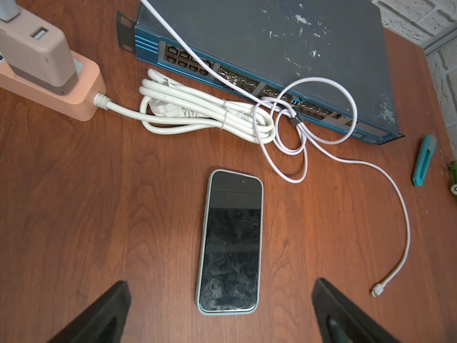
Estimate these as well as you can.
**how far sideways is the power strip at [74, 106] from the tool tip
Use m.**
0.138 to the left

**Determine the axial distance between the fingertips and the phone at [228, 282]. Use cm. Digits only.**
7.9

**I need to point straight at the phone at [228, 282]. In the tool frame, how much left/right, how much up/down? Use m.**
0.006 to the right, 0.106 down

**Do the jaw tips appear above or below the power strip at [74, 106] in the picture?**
Below.

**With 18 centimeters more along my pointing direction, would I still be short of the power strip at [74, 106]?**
No.

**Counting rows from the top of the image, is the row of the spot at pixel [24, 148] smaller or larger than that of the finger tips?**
Smaller.

